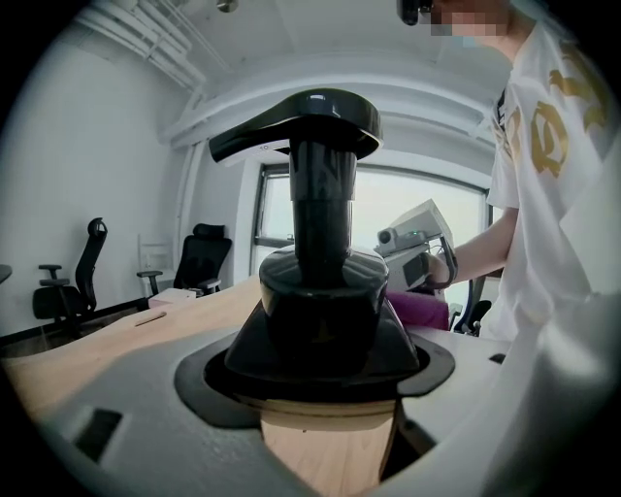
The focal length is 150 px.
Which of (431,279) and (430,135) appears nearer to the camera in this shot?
(431,279)

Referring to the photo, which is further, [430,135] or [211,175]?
[211,175]

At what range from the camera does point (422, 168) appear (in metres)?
1.11

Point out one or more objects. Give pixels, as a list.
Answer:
- dispenser (315, 292)

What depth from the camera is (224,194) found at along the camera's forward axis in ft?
4.33

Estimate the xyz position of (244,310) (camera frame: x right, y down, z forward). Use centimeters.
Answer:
(-24.7, 21.1, 45.5)

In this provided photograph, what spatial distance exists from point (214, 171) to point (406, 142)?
1.90 meters

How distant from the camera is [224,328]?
1.110ft

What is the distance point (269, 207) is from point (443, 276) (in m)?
1.66

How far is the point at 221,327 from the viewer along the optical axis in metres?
0.34

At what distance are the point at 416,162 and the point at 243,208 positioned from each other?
168.8 cm

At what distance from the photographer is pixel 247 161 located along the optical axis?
127.8cm

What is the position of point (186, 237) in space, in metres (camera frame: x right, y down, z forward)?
(-1.271, -0.116, 1.173)

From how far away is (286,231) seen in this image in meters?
1.55

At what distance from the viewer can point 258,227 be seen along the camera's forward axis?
155.7 cm

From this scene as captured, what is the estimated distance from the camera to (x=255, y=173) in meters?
1.42

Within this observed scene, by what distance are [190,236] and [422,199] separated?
230.8 centimetres

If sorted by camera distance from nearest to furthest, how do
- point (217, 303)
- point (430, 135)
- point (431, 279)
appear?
point (431, 279) → point (217, 303) → point (430, 135)
